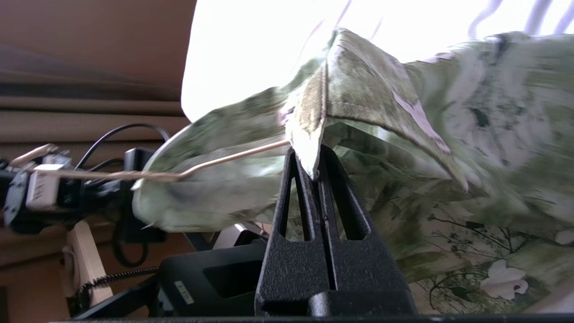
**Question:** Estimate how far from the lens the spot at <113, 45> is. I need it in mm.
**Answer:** Roughly 1287 mm from the viewpoint.

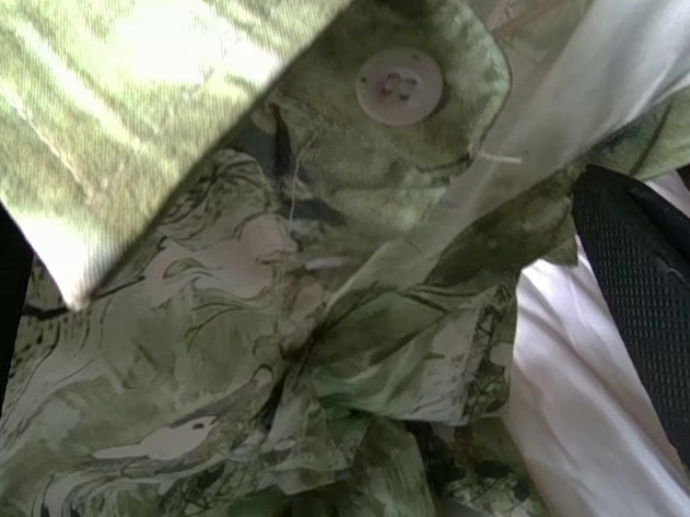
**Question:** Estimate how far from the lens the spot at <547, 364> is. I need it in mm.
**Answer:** Roughly 665 mm from the viewpoint.

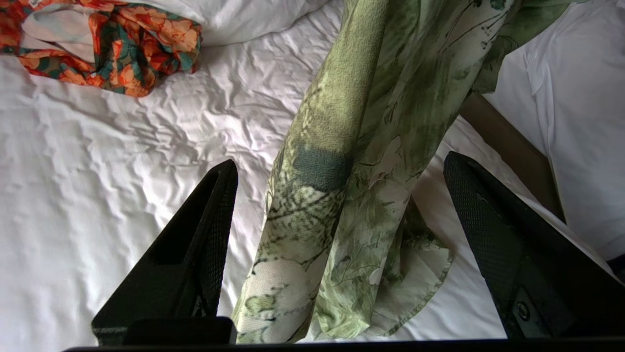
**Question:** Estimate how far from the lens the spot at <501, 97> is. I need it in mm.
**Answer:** Roughly 1258 mm from the viewpoint.

